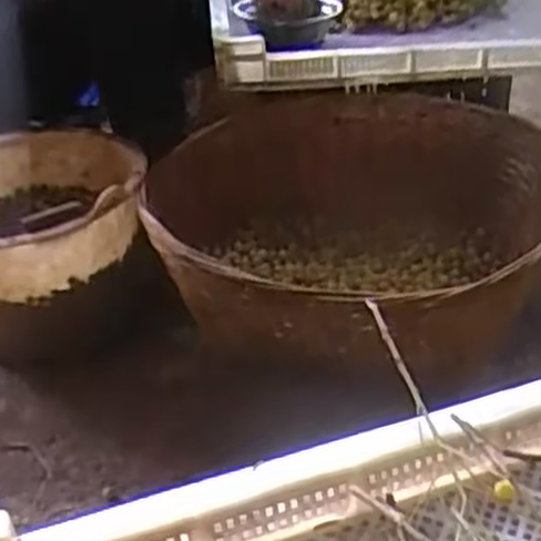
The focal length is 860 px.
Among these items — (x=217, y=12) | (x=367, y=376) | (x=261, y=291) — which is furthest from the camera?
(x=217, y=12)

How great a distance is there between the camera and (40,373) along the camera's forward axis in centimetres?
113.3

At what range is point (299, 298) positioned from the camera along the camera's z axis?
877 millimetres

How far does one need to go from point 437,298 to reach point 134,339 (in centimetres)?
41.9

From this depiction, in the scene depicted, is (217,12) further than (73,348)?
Yes

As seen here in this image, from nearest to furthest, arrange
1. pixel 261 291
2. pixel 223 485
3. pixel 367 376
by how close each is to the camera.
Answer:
pixel 223 485 < pixel 261 291 < pixel 367 376

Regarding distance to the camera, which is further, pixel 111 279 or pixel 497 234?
pixel 497 234

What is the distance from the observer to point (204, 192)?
1.23 meters

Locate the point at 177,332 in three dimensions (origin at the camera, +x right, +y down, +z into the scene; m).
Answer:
(-0.116, 0.078, 1.098)

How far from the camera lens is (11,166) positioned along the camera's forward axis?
1.22 metres

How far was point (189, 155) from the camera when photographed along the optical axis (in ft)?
3.98

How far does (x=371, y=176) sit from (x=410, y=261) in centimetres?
17.5

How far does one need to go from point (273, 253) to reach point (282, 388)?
181mm

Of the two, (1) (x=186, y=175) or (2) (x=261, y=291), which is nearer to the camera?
(2) (x=261, y=291)

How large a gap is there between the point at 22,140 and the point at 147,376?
0.37 m

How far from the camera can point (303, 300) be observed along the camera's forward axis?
87.7cm

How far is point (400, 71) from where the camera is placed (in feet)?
3.54

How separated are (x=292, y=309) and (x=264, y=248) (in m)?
0.26

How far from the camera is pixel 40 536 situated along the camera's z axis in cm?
45.7

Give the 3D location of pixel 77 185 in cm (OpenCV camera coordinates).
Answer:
(-26.7, -11.6, 124.0)

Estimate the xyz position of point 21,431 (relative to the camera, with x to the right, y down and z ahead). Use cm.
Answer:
(-28.8, 18.8, 101.6)

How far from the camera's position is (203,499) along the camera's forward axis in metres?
0.47
